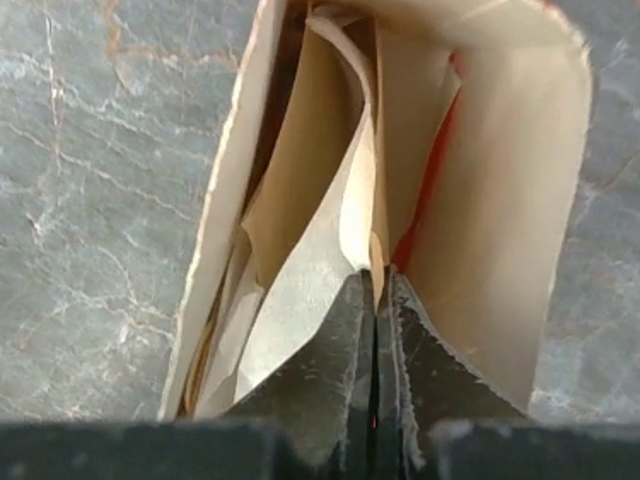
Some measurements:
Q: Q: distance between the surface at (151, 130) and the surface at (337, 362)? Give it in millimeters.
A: About 166 mm, straight-line.
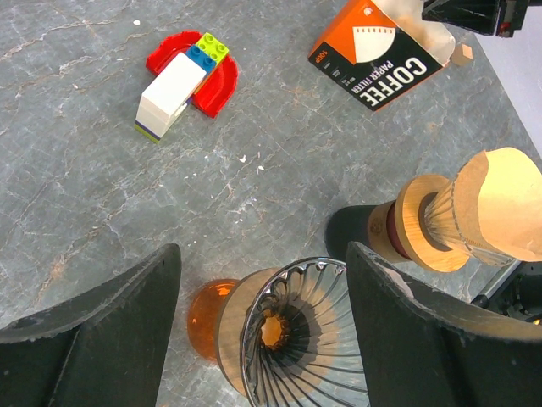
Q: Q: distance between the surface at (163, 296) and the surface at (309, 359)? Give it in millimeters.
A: About 189 mm, straight-line.
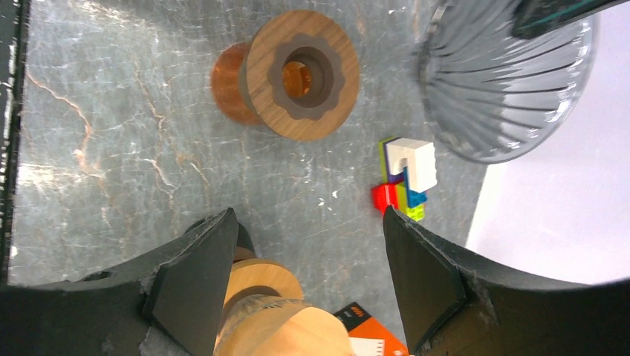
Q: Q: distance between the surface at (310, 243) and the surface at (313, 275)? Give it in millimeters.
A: About 53 mm, straight-line.
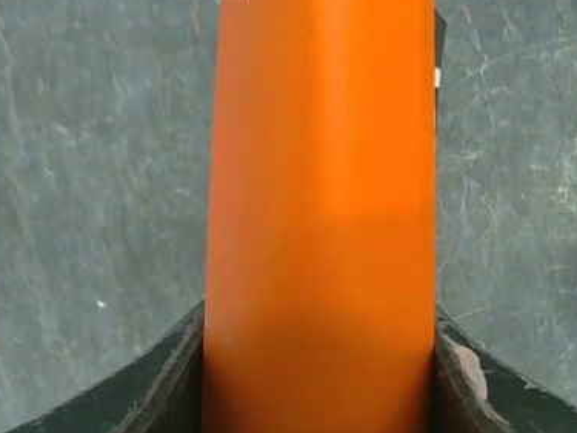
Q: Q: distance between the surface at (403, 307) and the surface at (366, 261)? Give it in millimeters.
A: About 9 mm, straight-line.
